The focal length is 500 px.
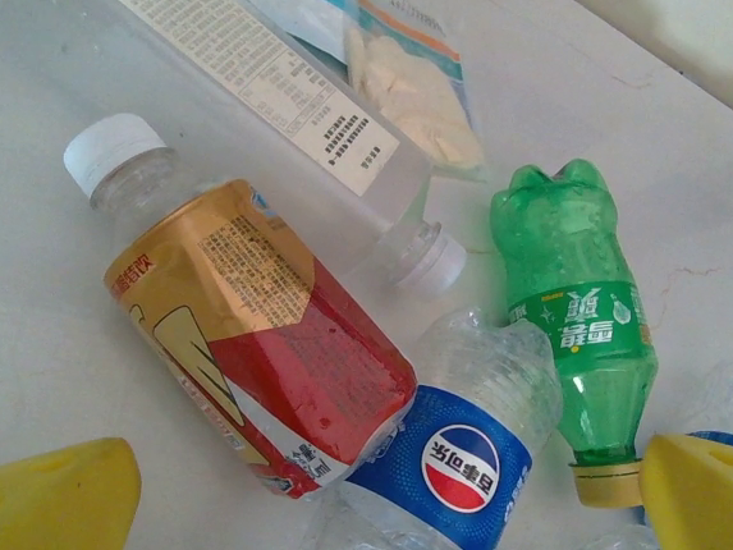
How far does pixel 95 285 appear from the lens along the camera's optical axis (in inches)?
7.08

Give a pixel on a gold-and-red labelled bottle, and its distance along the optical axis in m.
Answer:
(252, 340), 0.143 m

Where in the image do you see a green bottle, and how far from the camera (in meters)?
(571, 290), 0.218 meters

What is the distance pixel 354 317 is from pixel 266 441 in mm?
45

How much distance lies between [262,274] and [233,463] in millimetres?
77

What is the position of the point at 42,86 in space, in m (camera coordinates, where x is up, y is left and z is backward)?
(0.073, 0.125, -0.195)

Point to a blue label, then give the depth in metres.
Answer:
(462, 470), 0.157 metres

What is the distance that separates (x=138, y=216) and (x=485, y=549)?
14.7 centimetres

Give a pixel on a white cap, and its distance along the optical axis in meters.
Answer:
[114,149], 0.156 meters

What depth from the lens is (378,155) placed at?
0.18m

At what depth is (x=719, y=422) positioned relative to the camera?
0.25m

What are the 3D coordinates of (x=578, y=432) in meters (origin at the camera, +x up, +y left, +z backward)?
(-0.069, -0.093, -0.217)

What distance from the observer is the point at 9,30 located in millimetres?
197

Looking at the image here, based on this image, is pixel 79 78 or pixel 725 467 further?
pixel 79 78

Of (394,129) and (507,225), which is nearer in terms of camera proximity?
(394,129)

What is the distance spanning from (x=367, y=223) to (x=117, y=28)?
0.333ft

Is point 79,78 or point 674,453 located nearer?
point 674,453

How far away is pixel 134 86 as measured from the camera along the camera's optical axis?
17.2cm

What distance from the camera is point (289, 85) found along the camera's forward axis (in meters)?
0.18

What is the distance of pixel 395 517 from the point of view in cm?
14.9

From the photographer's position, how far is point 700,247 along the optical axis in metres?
0.38
